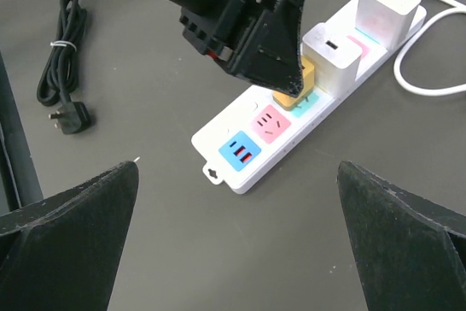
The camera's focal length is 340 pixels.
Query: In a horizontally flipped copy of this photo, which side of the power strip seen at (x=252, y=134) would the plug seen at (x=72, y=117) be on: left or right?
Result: right
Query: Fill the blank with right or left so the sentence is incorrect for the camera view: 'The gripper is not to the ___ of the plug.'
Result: right
